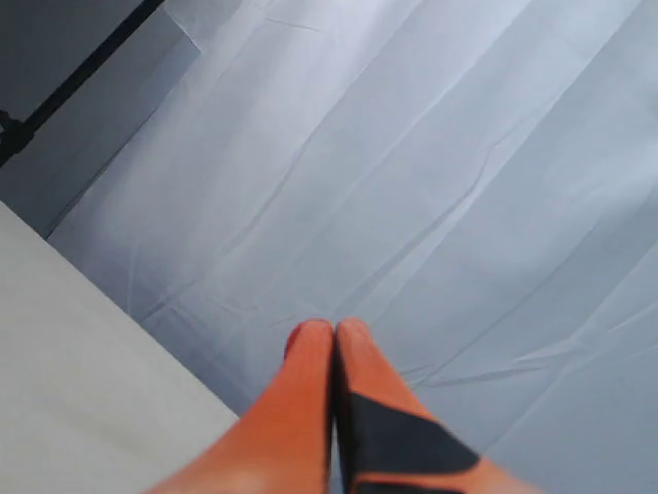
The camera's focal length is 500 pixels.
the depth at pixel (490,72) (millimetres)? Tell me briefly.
The range from the camera to pixel (490,72) is 725 mm.
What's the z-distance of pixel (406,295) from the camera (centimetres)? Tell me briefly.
In camera coordinates, pixel (406,295) has a depth of 75.2 cm.
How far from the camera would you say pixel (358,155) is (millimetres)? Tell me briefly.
Looking through the camera, pixel (358,155) is about 740 mm away.
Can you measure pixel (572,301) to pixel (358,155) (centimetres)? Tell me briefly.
The actual distance between pixel (572,301) and pixel (358,155) is close to 37.8 cm.
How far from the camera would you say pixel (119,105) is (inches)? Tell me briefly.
Measured from the camera, pixel (119,105) is 29.7 in away.
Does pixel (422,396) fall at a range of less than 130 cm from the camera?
yep
